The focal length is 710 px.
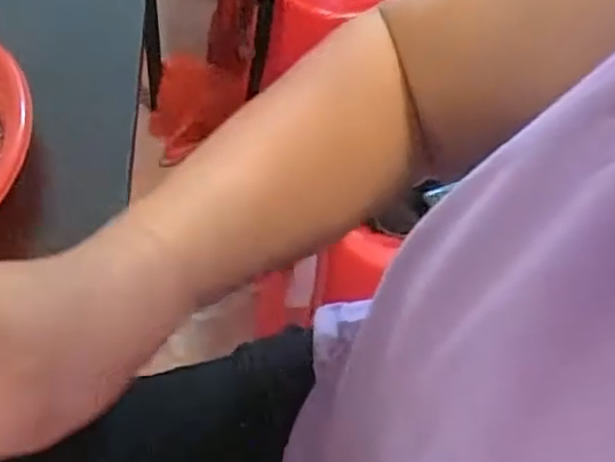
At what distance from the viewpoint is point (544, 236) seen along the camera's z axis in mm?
210

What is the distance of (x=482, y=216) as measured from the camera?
9.12 inches

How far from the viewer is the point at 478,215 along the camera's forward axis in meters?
0.234

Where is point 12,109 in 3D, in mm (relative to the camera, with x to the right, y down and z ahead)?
(-154, -64, 348)

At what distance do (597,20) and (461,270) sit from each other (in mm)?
151

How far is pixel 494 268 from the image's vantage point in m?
0.221

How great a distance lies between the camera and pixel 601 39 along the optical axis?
327 mm

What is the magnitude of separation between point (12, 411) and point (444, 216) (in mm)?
153

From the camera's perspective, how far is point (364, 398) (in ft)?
0.884

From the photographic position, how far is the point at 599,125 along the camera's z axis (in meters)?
0.208

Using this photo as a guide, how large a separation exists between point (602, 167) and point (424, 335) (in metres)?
0.073

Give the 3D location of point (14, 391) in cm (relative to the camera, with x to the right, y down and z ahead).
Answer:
(-8.1, 4.5, 18.5)

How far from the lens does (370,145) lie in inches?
13.17

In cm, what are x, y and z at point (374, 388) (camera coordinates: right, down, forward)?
(2.2, 5.6, 26.3)

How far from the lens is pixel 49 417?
0.641 feet
